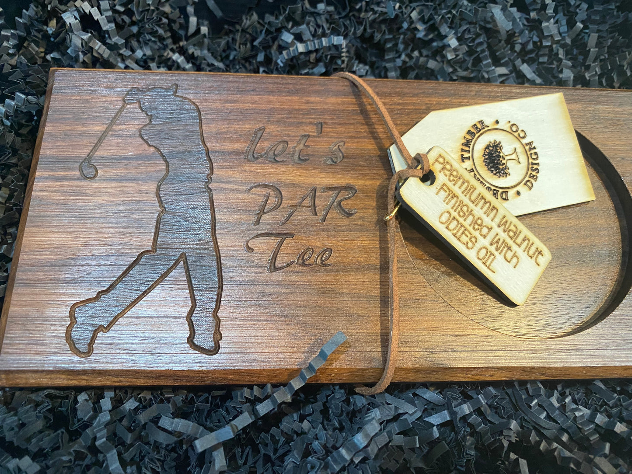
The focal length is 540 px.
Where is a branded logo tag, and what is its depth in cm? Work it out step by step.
Position in the image: (511, 150)
Edges: (417, 124), (586, 173)
Size in the image = √((586 − 417)² + (173 − 124)²) = 176 px
True size ≈ 5.9 cm
Distance from the camera = focal length × true size ÷ size in the image = 540 × 5.9 ÷ 176 = 18.1 cm
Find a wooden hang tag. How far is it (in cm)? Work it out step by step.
Position in the image: (477, 228)
Edges: (410, 178), (535, 283)
Size in the image = √((535 − 410)² + (283 − 178)²) = 163 px
True size ≈ 5.1 cm
Distance from the camera = focal length × true size ÷ size in the image = 540 × 5.1 ÷ 163 = 16.9 cm
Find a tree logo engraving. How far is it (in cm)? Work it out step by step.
Position in the image: (501, 157)
Edges: (469, 126), (531, 189)
Size in the image = √((531 − 469)² + (189 − 126)²) = 88 px
True size ≈ 2.9 cm
Distance from the camera = focal length × true size ÷ size in the image = 540 × 2.9 ÷ 88 = 17.8 cm
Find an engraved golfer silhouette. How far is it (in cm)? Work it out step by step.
Position in the image: (170, 228)
Edges: (89, 355), (176, 84)
Size in the image = √((176 − 89)² + (355 − 84)²) = 285 px
True size ≈ 8.7 cm
Distance from the camera = focal length × true size ÷ size in the image = 540 × 8.7 ÷ 285 = 16.5 cm
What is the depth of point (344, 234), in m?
0.172
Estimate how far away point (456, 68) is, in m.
0.222
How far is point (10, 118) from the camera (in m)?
0.193
